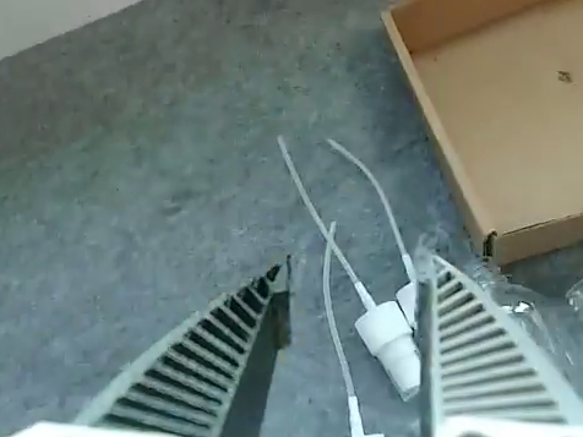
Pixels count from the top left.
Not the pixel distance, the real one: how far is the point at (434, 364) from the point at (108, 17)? about 42.2 cm
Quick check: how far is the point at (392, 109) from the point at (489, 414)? about 25.8 cm
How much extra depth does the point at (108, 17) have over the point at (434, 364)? about 34.0 cm
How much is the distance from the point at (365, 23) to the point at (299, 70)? about 5.3 cm
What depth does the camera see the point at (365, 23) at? about 35.6 cm
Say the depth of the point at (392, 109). about 32.2 cm
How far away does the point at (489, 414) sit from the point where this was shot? about 8.3 cm
